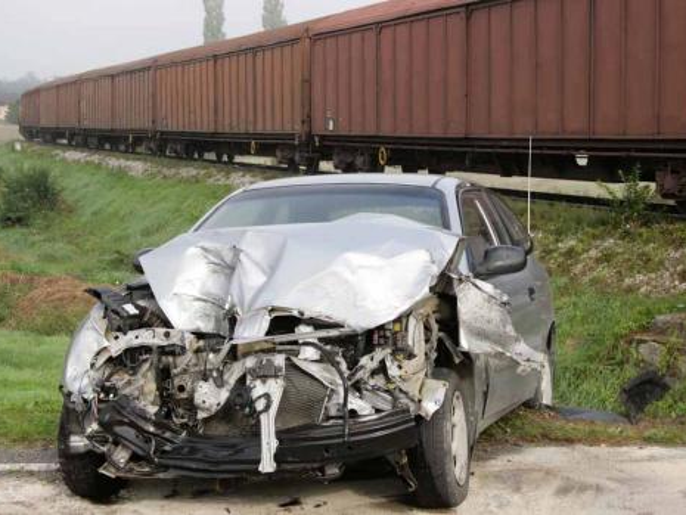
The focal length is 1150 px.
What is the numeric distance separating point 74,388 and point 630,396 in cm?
589

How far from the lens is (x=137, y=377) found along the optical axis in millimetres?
4907

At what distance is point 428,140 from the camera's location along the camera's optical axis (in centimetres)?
2041

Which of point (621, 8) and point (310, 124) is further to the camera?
point (310, 124)

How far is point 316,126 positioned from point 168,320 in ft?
66.3

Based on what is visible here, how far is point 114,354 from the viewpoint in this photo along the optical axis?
4.97 meters

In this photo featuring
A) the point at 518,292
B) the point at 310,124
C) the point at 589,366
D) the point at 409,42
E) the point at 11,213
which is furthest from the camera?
the point at 11,213

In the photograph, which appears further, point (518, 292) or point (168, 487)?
point (518, 292)

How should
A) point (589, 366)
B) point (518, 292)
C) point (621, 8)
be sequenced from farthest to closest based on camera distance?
point (621, 8) > point (589, 366) > point (518, 292)

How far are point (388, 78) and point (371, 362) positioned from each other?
17.1m

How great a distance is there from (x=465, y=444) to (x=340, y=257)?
3.36 ft

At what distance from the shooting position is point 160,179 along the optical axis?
34873 mm

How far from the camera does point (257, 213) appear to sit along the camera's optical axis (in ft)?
21.6

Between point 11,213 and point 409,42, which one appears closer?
point 409,42

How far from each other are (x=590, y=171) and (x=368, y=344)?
41.3 ft

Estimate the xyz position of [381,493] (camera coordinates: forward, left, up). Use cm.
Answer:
(524, -18, -108)

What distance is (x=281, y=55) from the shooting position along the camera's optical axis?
27.1m

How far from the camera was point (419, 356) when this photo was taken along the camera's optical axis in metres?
4.92

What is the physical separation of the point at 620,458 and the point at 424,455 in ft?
5.49

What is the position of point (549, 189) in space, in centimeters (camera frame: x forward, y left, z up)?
(2566, -466, 153)

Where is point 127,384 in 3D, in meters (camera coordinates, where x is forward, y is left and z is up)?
(4.92, 0.92, -0.54)

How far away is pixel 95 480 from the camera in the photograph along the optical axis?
5.15 metres

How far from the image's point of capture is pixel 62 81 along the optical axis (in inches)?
2221
